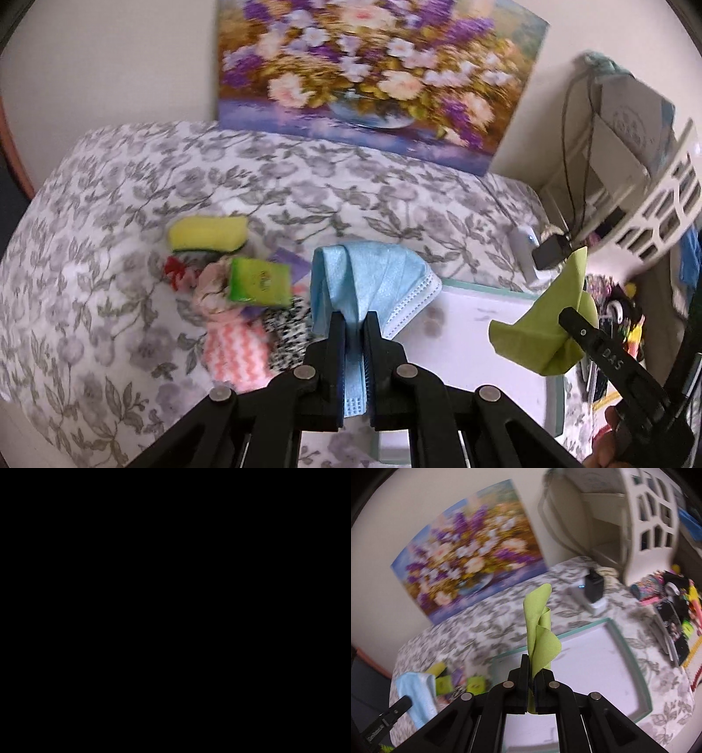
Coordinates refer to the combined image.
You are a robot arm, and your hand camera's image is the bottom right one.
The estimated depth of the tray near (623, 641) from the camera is 0.226 metres.
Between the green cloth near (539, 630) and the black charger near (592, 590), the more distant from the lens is the black charger.
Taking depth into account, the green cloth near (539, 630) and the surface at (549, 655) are 0.026 metres apart.
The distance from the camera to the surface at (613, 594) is 0.330 metres.
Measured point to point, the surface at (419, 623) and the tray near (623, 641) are 0.857 metres apart.
